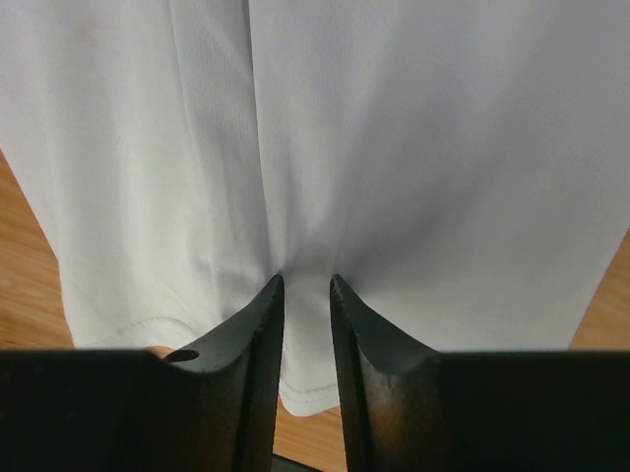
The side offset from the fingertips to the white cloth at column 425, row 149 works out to 0.035m to the right.
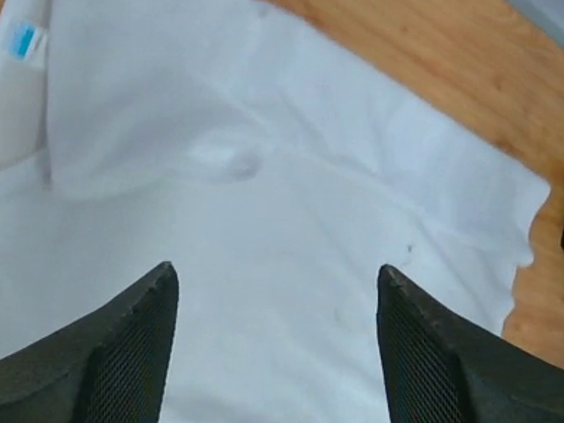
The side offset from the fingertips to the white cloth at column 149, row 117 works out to 0.092m to the left.
